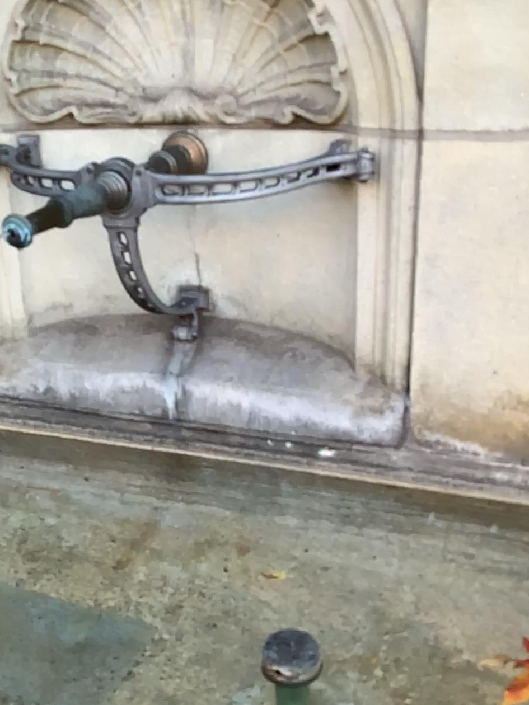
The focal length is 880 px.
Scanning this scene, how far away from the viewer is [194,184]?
1.44 metres

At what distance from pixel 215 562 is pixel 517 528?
2.07ft

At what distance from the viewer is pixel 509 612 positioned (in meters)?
1.40

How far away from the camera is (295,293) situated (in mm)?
1687

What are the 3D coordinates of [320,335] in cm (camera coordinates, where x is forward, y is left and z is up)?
(168, -11, 3)

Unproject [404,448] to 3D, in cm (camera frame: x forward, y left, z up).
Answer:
(161, -25, -18)

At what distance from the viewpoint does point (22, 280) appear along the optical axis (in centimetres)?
183

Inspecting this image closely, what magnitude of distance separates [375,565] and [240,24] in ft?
3.23

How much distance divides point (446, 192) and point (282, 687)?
0.80 meters

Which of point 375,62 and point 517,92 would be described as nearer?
point 517,92

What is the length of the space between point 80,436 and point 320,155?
30.7 inches

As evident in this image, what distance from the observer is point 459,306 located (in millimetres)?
1484

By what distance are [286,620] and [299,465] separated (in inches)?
12.5

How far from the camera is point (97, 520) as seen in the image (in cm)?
193

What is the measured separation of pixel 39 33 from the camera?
1.62 meters

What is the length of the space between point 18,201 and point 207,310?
43cm

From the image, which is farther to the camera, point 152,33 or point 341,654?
point 152,33

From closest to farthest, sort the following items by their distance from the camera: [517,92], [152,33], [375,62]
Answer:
[517,92] → [375,62] → [152,33]

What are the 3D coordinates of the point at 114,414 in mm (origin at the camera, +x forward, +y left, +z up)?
(1791, 309, -129)

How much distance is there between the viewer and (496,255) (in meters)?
1.43

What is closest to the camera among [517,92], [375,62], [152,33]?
[517,92]

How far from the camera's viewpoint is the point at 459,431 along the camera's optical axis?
1.56 meters
